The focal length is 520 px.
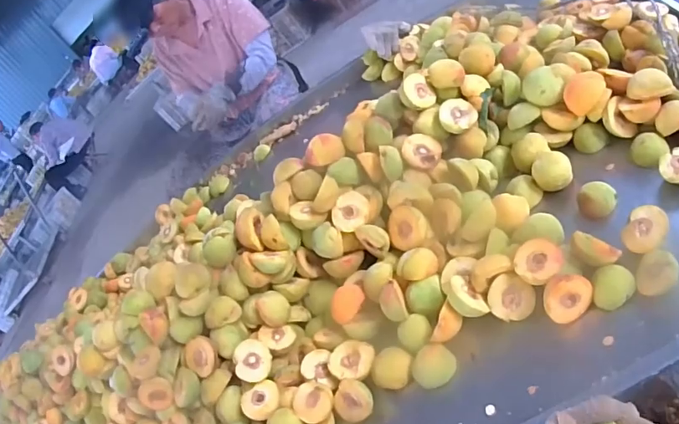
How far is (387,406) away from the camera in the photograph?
2.328ft

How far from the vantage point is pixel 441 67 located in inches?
33.38

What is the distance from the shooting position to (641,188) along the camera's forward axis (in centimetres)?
66.2

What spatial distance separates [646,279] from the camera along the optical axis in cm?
53.9

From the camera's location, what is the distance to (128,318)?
2.782 feet

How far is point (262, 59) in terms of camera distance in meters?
1.643
